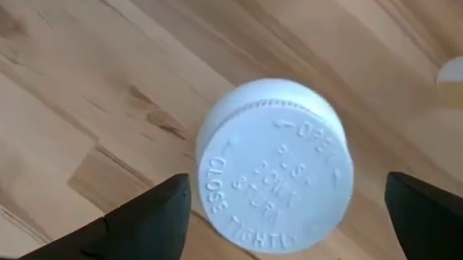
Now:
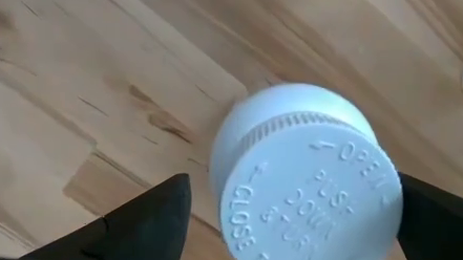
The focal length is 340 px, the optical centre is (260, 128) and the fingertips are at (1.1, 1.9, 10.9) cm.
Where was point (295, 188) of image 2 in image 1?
[261, 160]
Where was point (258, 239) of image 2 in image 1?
[230, 204]
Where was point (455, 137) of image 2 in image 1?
[430, 136]
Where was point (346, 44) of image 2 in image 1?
[327, 49]
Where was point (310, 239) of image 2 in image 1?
[274, 205]
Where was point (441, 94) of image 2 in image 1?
[417, 96]
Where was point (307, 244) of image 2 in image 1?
[271, 210]
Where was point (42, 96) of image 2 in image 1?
[50, 96]
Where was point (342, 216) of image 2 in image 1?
[301, 186]
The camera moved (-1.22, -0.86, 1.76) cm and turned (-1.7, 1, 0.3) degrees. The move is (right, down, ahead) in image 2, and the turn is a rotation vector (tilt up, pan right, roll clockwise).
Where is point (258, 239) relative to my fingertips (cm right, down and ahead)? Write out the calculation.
Match in image 1: (230, 204)
Lens distortion: small
Without the rotation = (230, 204) rotated by (1.7, -1, -0.3) degrees = (225, 194)
Parallax in y = 194 - 239 = -45 px
Pixels from centre = 194 - 128 = 66 px
Depth = (focal length * move down - pixels from centre * move ahead) / parallax = (340 * (-0.86) - 66 * 1.76) / (-45) = (-292.4 - 116.16) / (-45) = -408.56 / (-45) = 9.1 cm
Right of the camera = (x - centre x) * depth / focal length = (258 - 260) * 9.1 / 340 = -0.1 cm
Down from the camera = (y - centre y) * depth / focal length = (239 - 128) * 9.1 / 340 = 3.0 cm
Offset = (right, down, depth) - fingertips = (-0.1, 3.0, 9.1) - (1.1, 1.9, 10.9) = (-1.2, 1.1, -1.8) cm
Between the fingers? yes
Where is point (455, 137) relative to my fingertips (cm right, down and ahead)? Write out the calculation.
Match in image 1: (430, 136)
Lens distortion: small
Without the rotation = (430, 136) rotated by (1.7, -1, -0.3) degrees = (423, 125)
Parallax in x = 423 - 455 = -32 px
Pixels from centre = 423 - 260 = 163 px
Depth = (focal length * move right - pixels from centre * move ahead) / parallax = (340 * (-1.22) - 163 * 1.76) / (-32) = (-414.8 - 286.88) / (-32) = -701.68 / (-32) = 21.9 cm
Right of the camera = (x - centre x) * depth / focal length = (455 - 260) * 21.9 / 340 = 12.6 cm
Down from the camera = (y - centre y) * depth / focal length = (137 - 128) * 21.9 / 340 = 0.6 cm
Offset = (right, down, depth) - fingertips = (12.6, 0.6, 21.9) - (1.1, 1.9, 10.9) = (11.5, -1.3, 11.0) cm
Between the fingers? no
